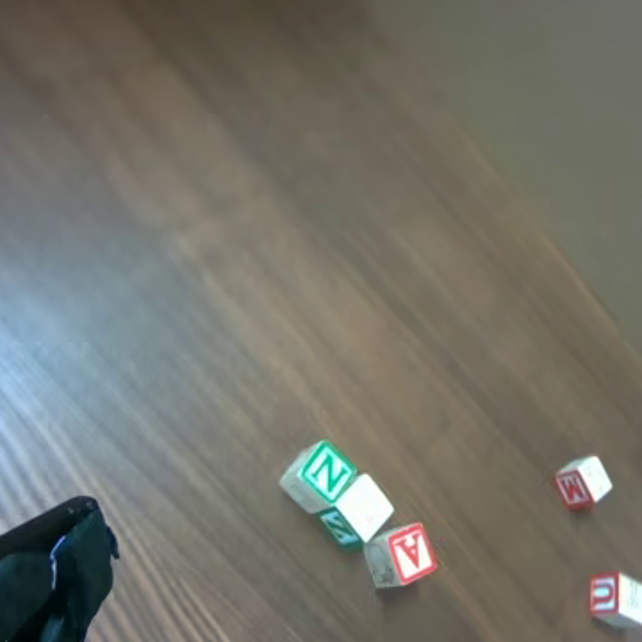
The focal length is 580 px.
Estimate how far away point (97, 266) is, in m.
0.35
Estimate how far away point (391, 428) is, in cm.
42.0
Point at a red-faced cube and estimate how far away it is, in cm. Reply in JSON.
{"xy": [582, 480], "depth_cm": 46.9}
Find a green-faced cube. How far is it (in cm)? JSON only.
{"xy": [321, 473], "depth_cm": 34.4}
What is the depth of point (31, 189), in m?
0.35
